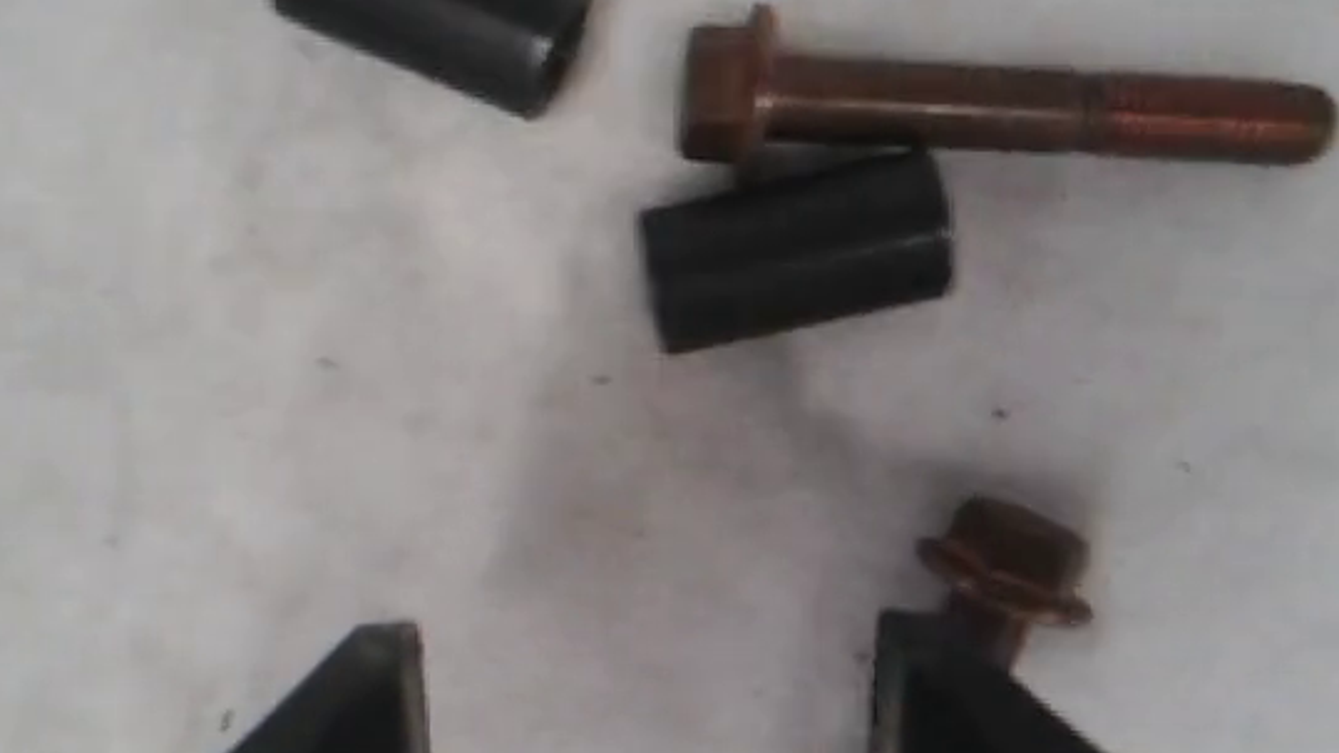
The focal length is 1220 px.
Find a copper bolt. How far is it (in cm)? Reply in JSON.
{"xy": [1004, 103], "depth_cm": 13.8}
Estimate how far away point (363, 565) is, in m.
0.150
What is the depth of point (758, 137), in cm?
13.6
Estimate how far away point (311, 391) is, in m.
0.150
